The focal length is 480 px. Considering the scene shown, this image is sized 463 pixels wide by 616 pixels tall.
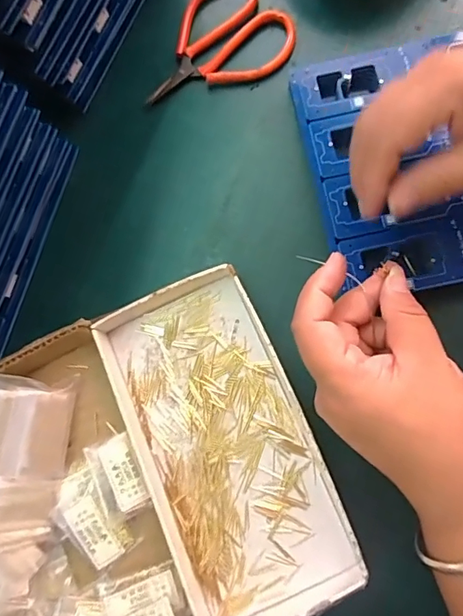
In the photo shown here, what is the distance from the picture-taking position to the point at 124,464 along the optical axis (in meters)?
0.301

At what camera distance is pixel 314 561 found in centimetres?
28.7

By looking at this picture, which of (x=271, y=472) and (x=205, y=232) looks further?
(x=205, y=232)

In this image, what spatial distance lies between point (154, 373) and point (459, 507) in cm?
18.4

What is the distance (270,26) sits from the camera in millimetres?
333

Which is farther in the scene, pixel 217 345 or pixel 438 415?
pixel 217 345

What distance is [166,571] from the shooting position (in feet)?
0.971

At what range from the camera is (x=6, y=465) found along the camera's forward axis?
0.296 metres

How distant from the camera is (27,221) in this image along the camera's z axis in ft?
1.053

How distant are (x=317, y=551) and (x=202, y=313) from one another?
0.153m

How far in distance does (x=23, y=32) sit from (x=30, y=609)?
321 millimetres

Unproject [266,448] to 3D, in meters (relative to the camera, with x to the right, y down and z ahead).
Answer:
(0.022, 0.083, 0.298)

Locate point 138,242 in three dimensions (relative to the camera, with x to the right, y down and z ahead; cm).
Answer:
(-6.3, -4.7, 33.5)

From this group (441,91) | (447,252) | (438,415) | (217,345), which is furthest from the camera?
(217,345)

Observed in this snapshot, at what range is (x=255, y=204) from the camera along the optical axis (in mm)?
318

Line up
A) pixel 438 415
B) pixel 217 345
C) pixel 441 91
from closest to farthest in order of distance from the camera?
1. pixel 441 91
2. pixel 438 415
3. pixel 217 345

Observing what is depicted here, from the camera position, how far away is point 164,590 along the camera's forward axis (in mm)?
292

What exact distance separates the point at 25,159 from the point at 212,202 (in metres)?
0.119

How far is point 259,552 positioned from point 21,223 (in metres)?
0.246

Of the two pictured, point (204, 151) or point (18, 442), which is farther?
point (204, 151)

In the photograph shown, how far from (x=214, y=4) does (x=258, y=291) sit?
224 mm

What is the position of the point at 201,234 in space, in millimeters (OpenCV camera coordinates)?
(-20, -51, 325)

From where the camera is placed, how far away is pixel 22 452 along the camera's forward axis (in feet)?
0.972
